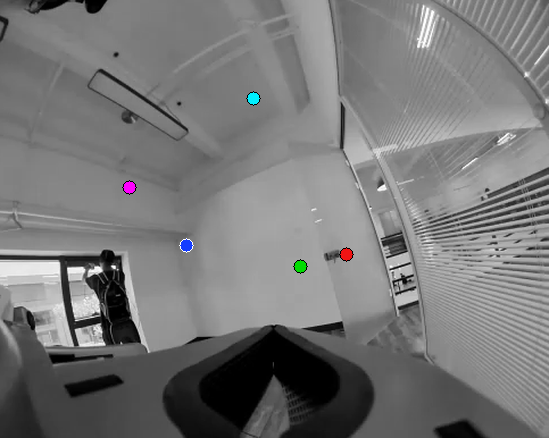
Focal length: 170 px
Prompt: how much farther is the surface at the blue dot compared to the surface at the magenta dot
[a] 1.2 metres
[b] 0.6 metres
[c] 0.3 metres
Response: b

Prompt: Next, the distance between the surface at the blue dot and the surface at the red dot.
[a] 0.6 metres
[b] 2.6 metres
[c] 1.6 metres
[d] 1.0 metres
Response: b

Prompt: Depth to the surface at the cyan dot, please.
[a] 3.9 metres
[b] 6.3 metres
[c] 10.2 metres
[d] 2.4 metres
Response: d

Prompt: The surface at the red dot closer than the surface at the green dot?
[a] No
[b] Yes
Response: b

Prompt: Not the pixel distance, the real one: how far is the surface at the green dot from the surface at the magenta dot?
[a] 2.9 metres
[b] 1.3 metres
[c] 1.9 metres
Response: a

